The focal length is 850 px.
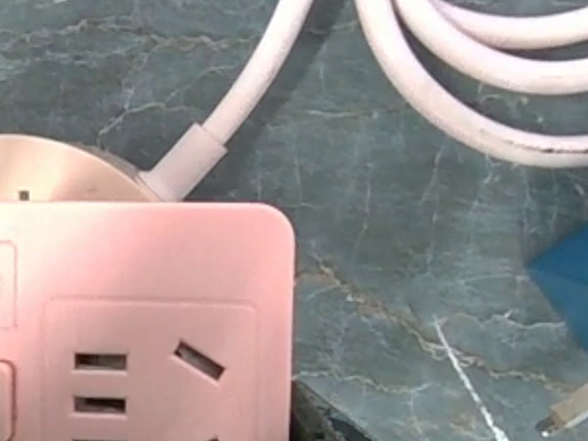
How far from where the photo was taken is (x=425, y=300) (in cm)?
22.0

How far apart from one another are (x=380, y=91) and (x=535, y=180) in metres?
0.04

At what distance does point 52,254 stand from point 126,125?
108mm

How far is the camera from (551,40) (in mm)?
213

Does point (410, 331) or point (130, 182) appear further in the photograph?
point (410, 331)

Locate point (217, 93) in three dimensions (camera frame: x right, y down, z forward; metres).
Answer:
(-0.020, -0.032, 0.219)

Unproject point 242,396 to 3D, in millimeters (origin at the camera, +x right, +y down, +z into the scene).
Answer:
(-7, 24, 118)

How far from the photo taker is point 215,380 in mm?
118

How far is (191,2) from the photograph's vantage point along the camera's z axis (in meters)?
0.22

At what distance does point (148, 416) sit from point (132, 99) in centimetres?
12.0

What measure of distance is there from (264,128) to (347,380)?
6.7 centimetres

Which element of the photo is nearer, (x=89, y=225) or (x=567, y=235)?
(x=89, y=225)

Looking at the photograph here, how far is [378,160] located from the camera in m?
0.22

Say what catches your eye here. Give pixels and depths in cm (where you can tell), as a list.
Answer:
- pink cube plug (140, 317): 11.6 cm
- coiled pale cable (553, 24)

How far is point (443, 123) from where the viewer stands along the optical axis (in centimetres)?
21.1

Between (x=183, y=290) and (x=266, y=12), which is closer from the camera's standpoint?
(x=183, y=290)

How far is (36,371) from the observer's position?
115 mm

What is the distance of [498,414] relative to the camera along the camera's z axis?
8.69 inches
